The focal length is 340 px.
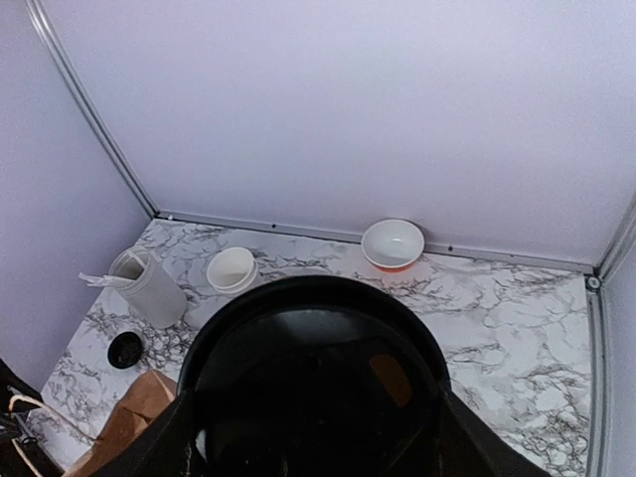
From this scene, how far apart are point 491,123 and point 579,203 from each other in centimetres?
22.5

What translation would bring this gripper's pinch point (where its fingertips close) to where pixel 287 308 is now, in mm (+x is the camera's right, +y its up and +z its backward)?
(-8, 31, -5)

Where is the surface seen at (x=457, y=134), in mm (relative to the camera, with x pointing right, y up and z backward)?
(230, 157, -485)

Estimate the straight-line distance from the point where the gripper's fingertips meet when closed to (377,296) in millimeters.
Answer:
39

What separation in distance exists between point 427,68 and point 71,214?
87.6 centimetres

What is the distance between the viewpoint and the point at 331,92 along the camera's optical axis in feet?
1.701

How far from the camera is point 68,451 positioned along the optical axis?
501 mm

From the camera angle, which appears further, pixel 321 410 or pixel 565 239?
pixel 565 239

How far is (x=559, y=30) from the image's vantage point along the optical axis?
30.1cm

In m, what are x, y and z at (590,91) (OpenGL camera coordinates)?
(0.390, 0.200, -0.335)

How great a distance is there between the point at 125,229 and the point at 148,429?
100.4 cm

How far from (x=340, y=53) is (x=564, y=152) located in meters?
0.379

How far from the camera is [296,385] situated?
8.8cm

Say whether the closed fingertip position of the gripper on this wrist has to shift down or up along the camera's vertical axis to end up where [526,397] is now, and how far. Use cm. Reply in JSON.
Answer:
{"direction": "down", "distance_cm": 19.9}

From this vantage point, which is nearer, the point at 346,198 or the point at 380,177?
the point at 380,177

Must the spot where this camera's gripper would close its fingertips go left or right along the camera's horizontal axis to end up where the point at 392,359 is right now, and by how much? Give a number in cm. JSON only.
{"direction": "right", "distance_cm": 2.1}

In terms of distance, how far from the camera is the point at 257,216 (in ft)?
2.738

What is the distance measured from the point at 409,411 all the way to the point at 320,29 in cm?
49.9

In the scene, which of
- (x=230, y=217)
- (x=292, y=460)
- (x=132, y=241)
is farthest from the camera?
(x=132, y=241)

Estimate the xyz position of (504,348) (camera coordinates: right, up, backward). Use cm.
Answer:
(32.3, -18.6, -48.6)

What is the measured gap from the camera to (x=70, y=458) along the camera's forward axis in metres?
0.489

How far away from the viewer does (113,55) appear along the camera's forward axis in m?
0.594

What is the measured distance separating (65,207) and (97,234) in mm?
132

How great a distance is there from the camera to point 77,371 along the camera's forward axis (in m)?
0.643

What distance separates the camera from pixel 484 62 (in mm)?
384

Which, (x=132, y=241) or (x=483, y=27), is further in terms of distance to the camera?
(x=132, y=241)

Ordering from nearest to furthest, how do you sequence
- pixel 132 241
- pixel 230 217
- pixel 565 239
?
pixel 565 239, pixel 230 217, pixel 132 241
